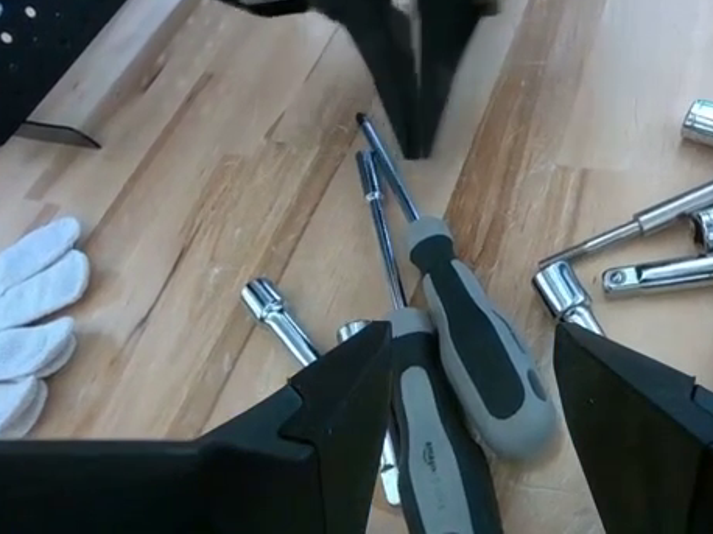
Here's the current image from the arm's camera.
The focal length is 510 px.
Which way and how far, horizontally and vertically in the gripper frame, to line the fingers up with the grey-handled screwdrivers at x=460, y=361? Right by 0.1 in, then down by 1.5 in.
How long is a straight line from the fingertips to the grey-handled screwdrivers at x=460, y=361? Approximately 2.7 in.
